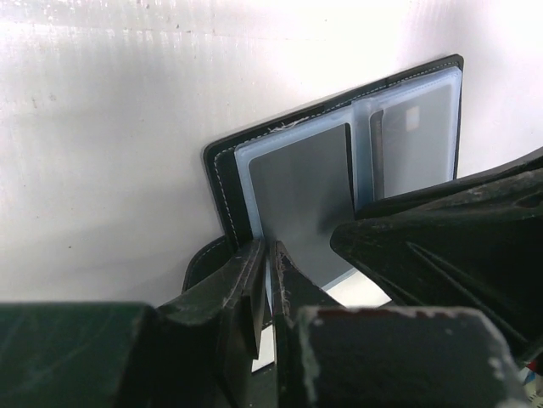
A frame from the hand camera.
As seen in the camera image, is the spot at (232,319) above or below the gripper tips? The spot at (232,319) appears below the gripper tips in the camera image.
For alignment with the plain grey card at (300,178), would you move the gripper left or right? Right, that's it.
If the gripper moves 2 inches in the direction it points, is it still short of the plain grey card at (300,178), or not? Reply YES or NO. NO
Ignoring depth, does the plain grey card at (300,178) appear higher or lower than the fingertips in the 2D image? In the 2D image, the plain grey card at (300,178) appears higher than the fingertips.
